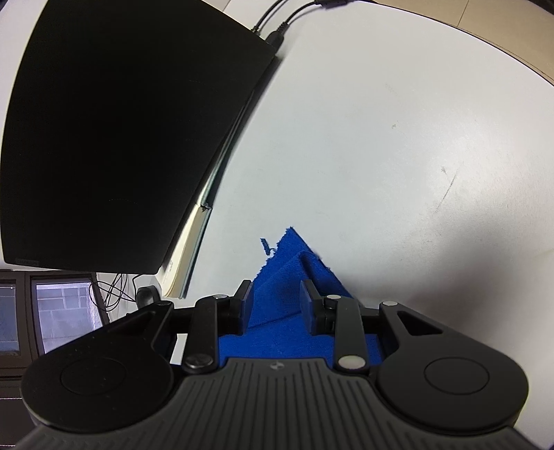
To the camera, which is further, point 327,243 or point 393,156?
point 327,243

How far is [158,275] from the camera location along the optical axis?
1.100 feet

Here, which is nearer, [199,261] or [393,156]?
[393,156]

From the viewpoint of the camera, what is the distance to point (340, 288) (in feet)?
0.583

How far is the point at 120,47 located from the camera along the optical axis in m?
0.134

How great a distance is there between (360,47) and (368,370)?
0.215m

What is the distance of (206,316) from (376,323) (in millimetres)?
65

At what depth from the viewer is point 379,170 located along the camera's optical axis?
162 mm

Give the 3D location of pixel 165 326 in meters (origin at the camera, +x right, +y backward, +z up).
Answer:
(-0.037, -0.078, -0.035)

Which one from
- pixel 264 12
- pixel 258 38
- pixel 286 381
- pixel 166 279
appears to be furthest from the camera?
pixel 166 279

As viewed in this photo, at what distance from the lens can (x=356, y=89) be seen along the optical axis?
170 millimetres

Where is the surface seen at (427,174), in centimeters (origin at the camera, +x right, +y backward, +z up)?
(9.7, -14.0, 3.1)

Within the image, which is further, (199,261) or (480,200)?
(199,261)

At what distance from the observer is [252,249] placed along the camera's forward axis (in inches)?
9.52

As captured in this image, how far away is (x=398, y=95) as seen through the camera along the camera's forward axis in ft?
0.489

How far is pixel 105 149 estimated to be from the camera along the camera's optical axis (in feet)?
0.590

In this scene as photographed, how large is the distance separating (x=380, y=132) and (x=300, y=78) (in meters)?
0.096

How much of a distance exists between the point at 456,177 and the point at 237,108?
0.200 meters

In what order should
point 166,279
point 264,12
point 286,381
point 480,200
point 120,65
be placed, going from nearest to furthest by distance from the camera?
1. point 286,381
2. point 480,200
3. point 120,65
4. point 264,12
5. point 166,279

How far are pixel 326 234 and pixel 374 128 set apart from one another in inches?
3.35

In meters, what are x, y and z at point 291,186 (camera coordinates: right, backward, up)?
(0.015, -0.213, 0.030)

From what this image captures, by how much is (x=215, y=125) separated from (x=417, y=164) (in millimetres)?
182

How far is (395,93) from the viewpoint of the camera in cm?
15.1
